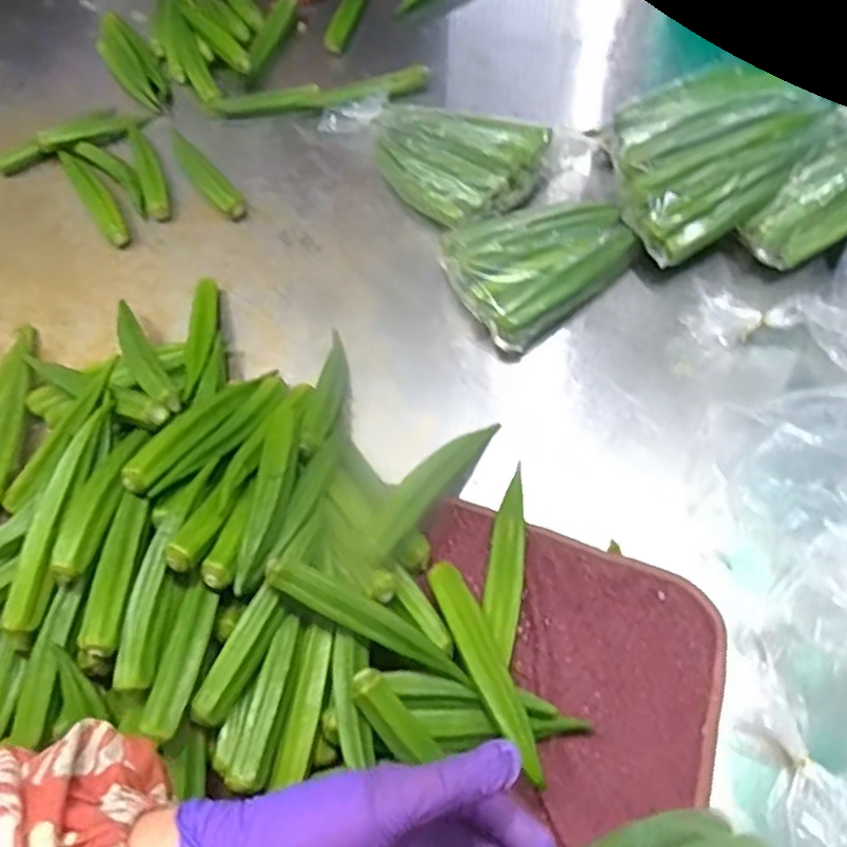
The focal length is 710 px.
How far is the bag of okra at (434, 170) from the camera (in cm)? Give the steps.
Endpoints: (319, 127), (545, 164)
Real size ≈ 21.2 cm
Size in the image = √((545 - 319)² + (164 - 127)²) = 229 px
Depth = focal length · real size / size in the image = 710 · 21.2 / 229 = 65.7 cm
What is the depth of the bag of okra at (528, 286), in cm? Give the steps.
Endpoints: (472, 314), (614, 203)
Real size ≈ 14.6 cm
Size in the image = √((614 - 472)² + (314 - 203)²) = 180 px
Depth = focal length · real size / size in the image = 710 · 14.6 / 180 = 57.6 cm
